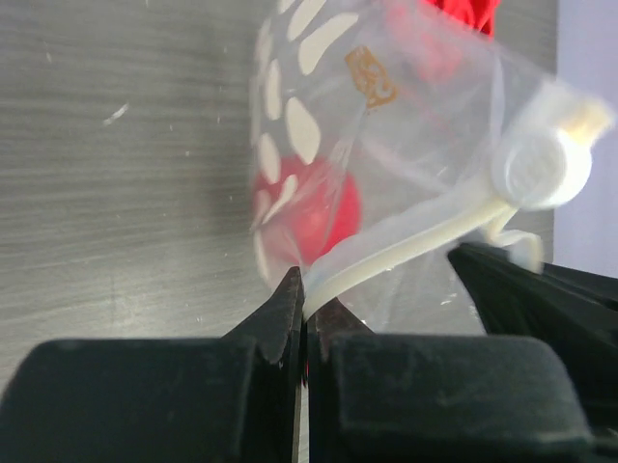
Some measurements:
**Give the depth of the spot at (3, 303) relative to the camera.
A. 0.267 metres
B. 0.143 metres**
A

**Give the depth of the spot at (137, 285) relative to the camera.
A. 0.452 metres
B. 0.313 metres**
B

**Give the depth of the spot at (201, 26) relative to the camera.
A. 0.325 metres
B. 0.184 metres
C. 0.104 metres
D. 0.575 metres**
A

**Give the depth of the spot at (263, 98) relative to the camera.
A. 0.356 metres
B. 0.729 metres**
A

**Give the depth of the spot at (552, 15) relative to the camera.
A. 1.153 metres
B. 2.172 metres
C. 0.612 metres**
C

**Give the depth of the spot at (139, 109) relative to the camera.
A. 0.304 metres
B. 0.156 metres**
A

